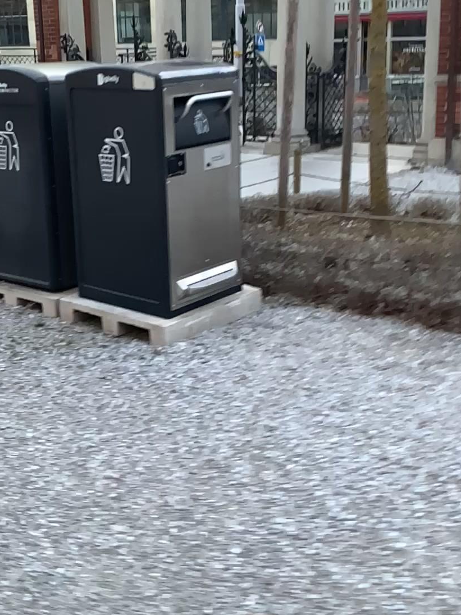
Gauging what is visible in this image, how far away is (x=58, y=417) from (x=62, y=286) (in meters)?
1.41

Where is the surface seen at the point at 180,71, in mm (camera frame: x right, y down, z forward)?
(-241, -1156, 4291)

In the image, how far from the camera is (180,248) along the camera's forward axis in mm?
4462

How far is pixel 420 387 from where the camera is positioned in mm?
3940

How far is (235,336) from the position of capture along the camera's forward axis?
4.54 m

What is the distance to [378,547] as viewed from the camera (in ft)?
9.04

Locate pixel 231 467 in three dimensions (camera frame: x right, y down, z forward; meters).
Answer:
(0.00, 0.57, 3.26)

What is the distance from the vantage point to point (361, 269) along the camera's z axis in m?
4.84

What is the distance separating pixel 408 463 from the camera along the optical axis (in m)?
3.27

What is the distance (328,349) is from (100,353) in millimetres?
1102

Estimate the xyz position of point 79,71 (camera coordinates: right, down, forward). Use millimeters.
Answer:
(-786, -1231, 4540)

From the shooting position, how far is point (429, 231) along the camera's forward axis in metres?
4.96

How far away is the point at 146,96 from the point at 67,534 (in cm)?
219

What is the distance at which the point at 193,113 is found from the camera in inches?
171

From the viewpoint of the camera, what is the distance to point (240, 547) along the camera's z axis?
2763 millimetres
